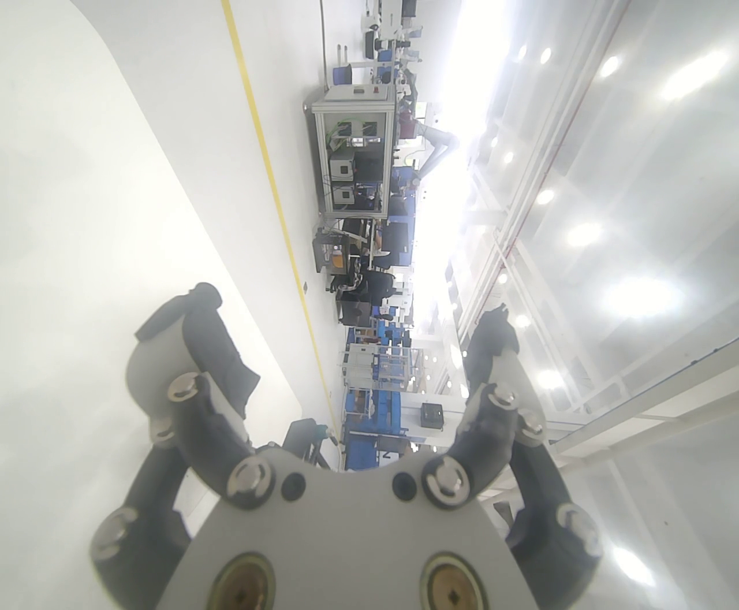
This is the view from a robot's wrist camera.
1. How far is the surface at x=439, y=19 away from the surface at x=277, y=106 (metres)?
8.96 metres.
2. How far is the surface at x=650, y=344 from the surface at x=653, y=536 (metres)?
3.35 metres.
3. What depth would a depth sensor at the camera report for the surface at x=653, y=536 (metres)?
4.53 metres.
